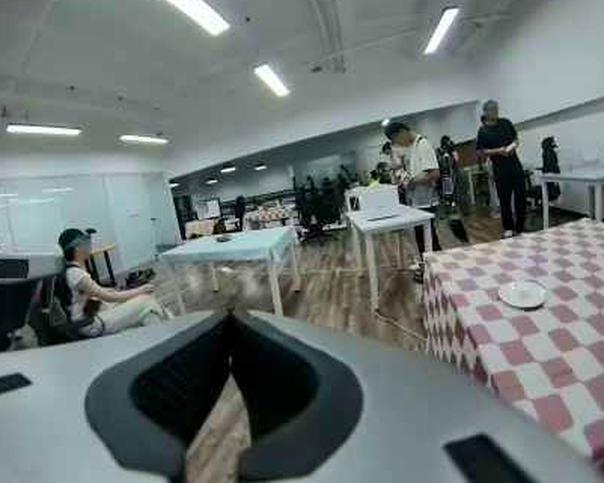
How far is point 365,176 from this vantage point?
5526mm

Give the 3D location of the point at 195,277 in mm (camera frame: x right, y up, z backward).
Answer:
(-1667, -629, -3382)

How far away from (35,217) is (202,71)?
4.215 m

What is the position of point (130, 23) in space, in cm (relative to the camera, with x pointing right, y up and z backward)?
(-191.2, 265.7, -143.6)

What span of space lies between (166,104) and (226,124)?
1.510 metres

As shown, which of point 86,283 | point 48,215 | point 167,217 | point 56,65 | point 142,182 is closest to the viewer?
point 86,283

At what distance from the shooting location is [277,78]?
2790 millimetres

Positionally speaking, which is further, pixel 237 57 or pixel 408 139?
pixel 237 57

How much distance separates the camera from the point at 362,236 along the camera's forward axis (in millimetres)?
4283

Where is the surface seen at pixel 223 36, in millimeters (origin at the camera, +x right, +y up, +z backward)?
(-957, 2982, -2367)

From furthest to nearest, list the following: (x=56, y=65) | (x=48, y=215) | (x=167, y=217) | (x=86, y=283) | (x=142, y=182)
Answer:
(x=167, y=217)
(x=142, y=182)
(x=48, y=215)
(x=56, y=65)
(x=86, y=283)

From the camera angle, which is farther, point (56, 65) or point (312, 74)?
point (312, 74)

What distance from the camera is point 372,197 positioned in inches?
77.23

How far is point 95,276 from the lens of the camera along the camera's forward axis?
3132 millimetres

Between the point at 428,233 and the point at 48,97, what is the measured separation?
17.802 ft

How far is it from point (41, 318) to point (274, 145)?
4.891 m

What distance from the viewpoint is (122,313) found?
1216 mm

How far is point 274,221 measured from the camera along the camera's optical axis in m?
4.665

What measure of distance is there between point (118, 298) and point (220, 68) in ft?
13.269

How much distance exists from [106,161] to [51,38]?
3194 mm

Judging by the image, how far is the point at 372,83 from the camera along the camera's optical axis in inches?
158.78

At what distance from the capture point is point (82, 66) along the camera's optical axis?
166.5 centimetres

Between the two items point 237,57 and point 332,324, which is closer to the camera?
point 332,324
